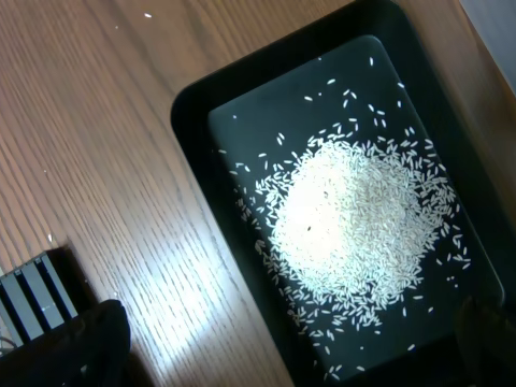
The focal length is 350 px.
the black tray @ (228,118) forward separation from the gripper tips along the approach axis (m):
0.216
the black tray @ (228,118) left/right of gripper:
left
